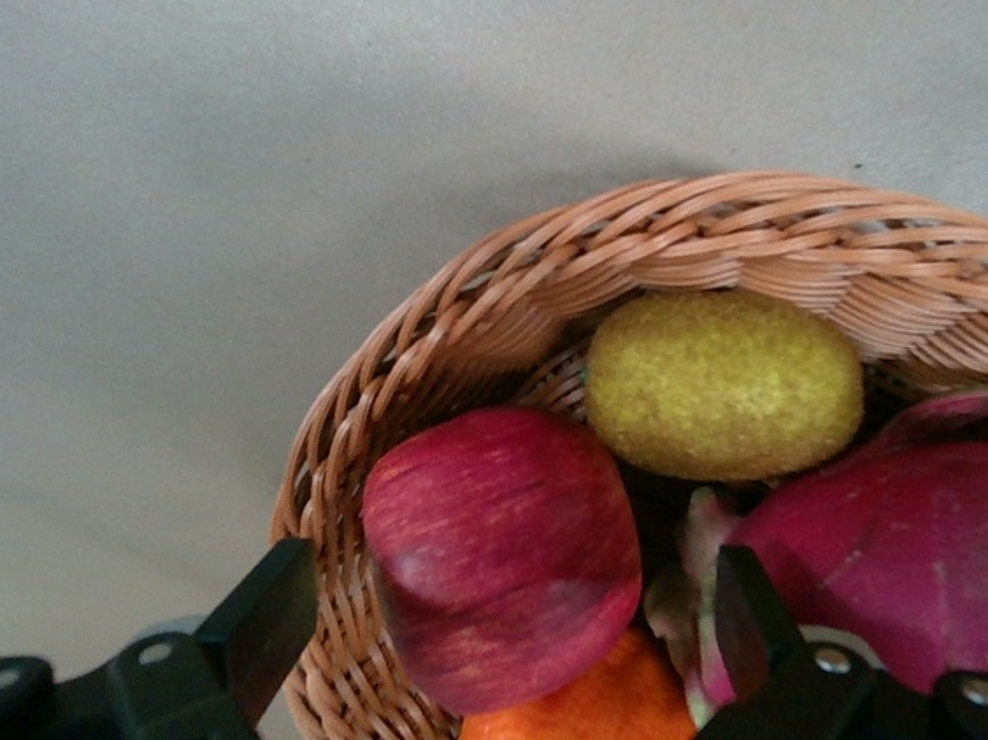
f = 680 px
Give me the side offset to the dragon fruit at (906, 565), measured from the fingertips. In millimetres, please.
75 mm to the right, approximately.
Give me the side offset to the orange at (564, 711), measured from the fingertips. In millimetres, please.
11 mm to the right, approximately.
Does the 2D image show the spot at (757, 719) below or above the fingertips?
In the 2D image, the spot at (757, 719) is below the fingertips.
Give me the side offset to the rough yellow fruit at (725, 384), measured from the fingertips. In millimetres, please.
47 mm to the right, approximately.
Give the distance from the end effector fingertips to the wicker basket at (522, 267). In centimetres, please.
Around 8 cm, I'd say.
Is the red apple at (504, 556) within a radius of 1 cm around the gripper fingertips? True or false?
false
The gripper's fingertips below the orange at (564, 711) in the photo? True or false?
False.
